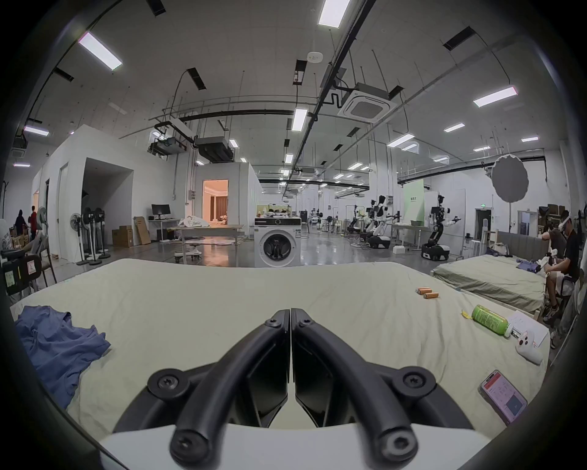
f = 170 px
Query: Need depth of the spot at pixel (180, 167) from the camera. [inches]
Result: about 216.0 inches
Query: Figure out the depth difference between the spot at pixel (175, 292) and the closer spot at pixel (356, 317)
[inches]
Result: about 3.8 inches
Query: Camera distance of the spot at pixel (343, 280)? [inches]
Result: about 30.8 inches
Query: Tell me how far it is between the spot at pixel (423, 164) and the spot at pixel (175, 292). [inches]
Result: about 471.0 inches
Query: If I'm looking through this camera, how far away is the spot at pixel (387, 273)? [inches]
Result: about 33.8 inches
